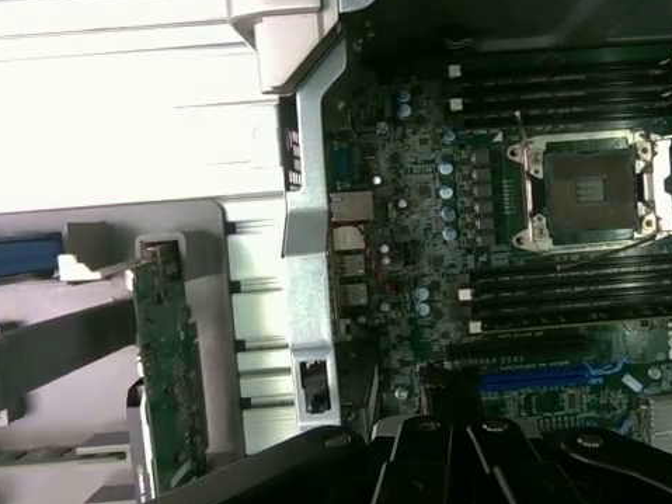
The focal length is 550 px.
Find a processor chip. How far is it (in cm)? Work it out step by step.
Position in the image: (589, 186)
Edges: (546, 197), (636, 192)
Size in the image = √((636 − 546)² + (197 − 192)²) = 90 px
True size ≈ 5.8 cm
Depth = focal length × true size ÷ size in the image = 550 × 5.8 ÷ 90 = 35.4 cm
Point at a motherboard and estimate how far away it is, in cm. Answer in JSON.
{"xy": [567, 225], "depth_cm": 35.1}
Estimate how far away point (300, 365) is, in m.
0.204
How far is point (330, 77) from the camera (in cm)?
21.7
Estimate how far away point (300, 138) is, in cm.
21.7
